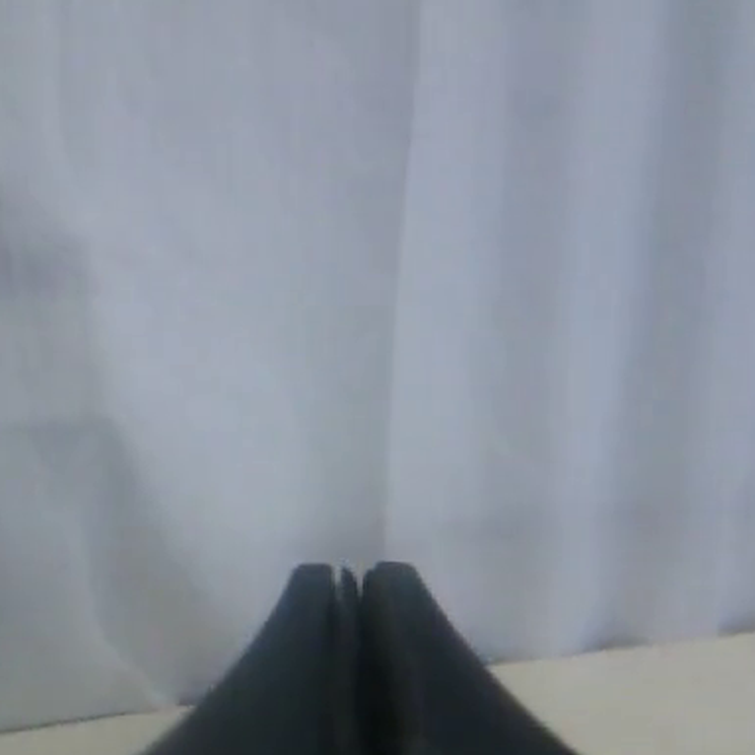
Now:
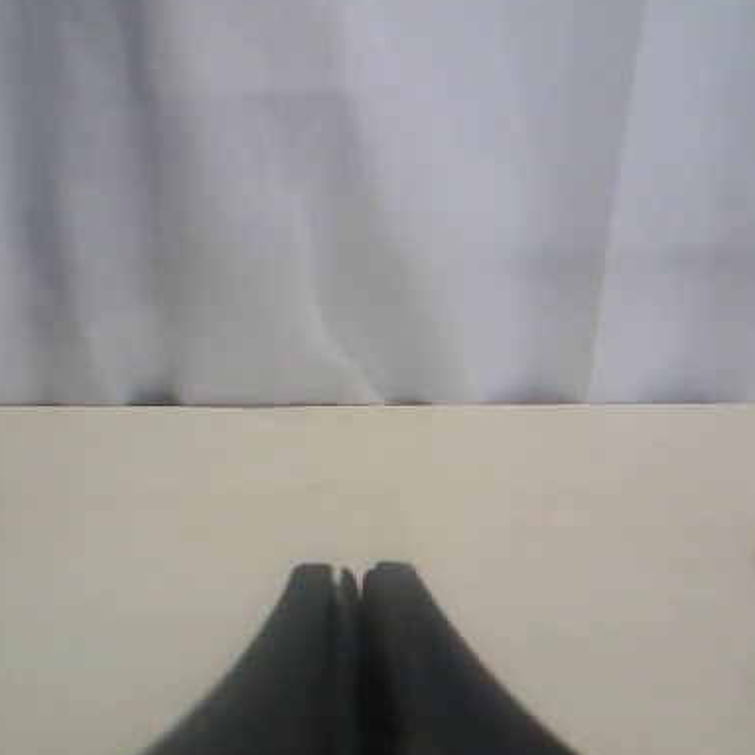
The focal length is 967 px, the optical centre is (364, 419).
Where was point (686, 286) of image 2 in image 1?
[458, 557]
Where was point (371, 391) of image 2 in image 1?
[157, 693]
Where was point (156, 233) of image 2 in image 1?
out of view
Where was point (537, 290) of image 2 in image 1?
hidden
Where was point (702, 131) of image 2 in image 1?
[453, 422]
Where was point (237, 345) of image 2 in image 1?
[11, 666]
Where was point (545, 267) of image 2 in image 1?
[324, 554]
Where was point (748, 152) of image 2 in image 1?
[496, 437]
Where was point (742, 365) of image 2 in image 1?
[518, 620]
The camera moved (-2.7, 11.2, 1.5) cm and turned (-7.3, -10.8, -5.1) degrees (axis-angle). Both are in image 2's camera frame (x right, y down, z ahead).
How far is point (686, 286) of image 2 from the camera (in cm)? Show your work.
In image 1: (458, 557)
Lens distortion: small
Corrected for the turn = (458, 557) rotated by (7.3, 10.8, 5.1) degrees = (638, 452)
Disparity in y = 452 - 286 = 166 px
Pixels from centre = 452 - 419 = 33 px
Depth = (focal length × move down - pixels from centre × move ahead) / disparity = (967 × 11.2 - 33 × 1.5) / 166 = (10830.4 - 49.5) / 166 = 10780.9 / 166 = 64.9 cm
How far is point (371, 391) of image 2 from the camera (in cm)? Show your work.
In image 1: (157, 693)
Lens distortion: small
Corrected for the turn = (157, 693) rotated by (7.3, 10.8, 5.1) degrees = (328, 548)
Disparity in y = 548 - 391 = 157 px
Pixels from centre = 548 - 419 = 129 px
Depth = (focal length × move down - pixels from centre × move ahead) / disparity = (967 × 11.2 - 129 × 1.5) / 157 = (10830.4 - 193.5) / 157 = 10636.9 / 157 = 67.8 cm
